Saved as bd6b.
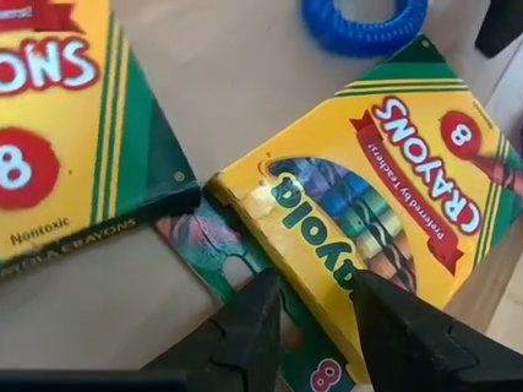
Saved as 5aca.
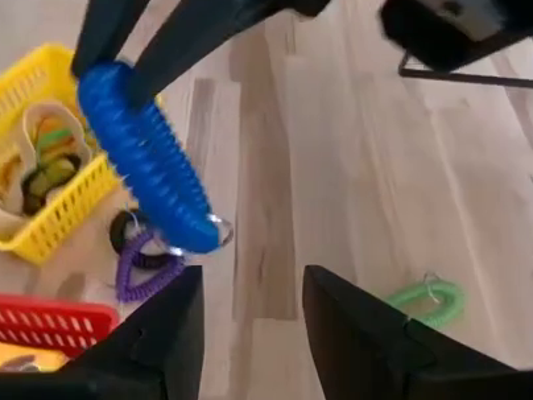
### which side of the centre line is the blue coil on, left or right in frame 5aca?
left

